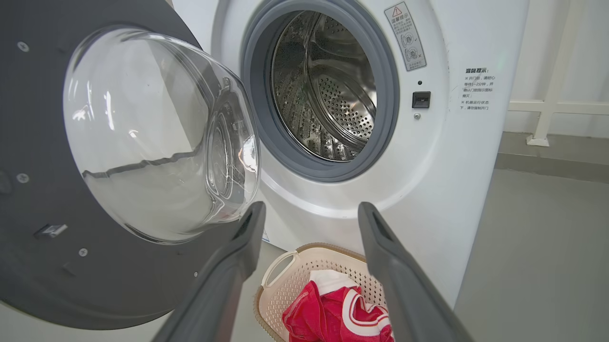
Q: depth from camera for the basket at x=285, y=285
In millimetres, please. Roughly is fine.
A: 544 mm
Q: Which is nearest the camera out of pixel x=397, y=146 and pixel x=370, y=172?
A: Pixel x=397, y=146
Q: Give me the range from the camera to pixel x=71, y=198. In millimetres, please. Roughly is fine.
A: 192 mm
